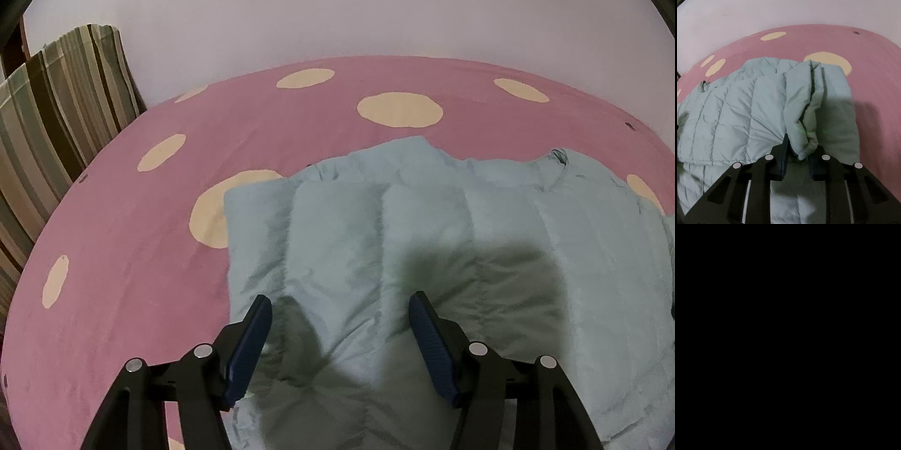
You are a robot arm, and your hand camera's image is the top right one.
the pale quilted jacket at column 732, row 110 distance to camera (centimetres):
15.2
range to the spot at column 829, row 152 (centimetres):
9.8
the spot at column 784, row 25 distance from lens (centimetres):
43.8
lens-to-spot at column 774, row 171 distance (centimetres):
6.6
